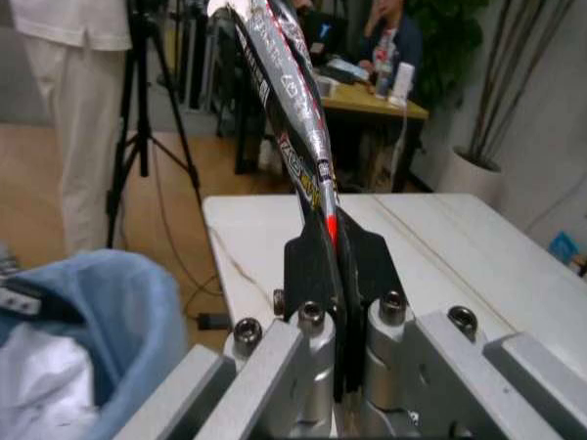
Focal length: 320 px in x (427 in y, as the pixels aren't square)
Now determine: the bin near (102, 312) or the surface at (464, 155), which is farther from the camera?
surface at (464, 155)
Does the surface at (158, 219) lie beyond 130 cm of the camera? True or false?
true
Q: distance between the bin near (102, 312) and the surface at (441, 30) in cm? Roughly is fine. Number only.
261
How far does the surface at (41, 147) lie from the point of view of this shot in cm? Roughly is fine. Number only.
213
